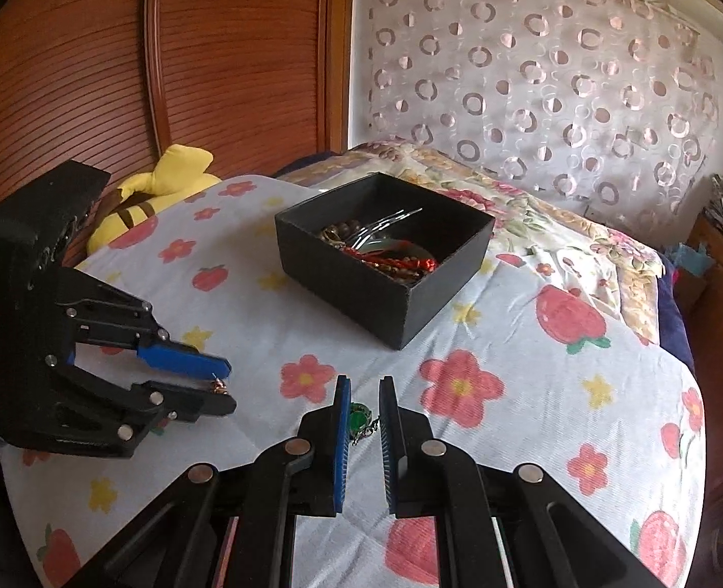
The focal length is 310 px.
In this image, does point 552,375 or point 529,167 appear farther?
point 529,167

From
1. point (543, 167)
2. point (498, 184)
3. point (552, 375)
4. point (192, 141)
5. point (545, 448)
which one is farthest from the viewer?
point (543, 167)

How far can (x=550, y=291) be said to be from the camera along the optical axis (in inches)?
10.05

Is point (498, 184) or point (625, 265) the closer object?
point (625, 265)

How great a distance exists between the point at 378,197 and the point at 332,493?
275 mm

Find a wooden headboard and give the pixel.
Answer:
[214,67]

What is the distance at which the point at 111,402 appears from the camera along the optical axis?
0.103m

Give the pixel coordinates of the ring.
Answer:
[219, 386]

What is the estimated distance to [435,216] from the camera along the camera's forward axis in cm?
26.6

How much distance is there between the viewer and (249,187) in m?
0.409

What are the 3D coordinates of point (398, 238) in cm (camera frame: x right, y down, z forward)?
(3.4, -5.1, 28.6)

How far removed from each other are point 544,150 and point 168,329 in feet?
6.497

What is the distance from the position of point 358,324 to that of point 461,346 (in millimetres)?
75

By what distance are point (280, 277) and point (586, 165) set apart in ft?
6.291

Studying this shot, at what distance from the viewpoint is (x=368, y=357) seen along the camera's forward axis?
0.664 feet

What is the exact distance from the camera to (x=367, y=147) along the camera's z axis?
1266 millimetres

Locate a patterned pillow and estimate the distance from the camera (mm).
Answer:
(545, 210), 1009 mm

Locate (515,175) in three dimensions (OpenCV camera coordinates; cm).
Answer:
(95.1, -74.6, 169.0)

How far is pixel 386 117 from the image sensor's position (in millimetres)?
1929

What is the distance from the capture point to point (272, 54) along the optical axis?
0.811 metres

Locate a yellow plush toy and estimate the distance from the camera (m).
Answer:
(163,184), 0.573 m
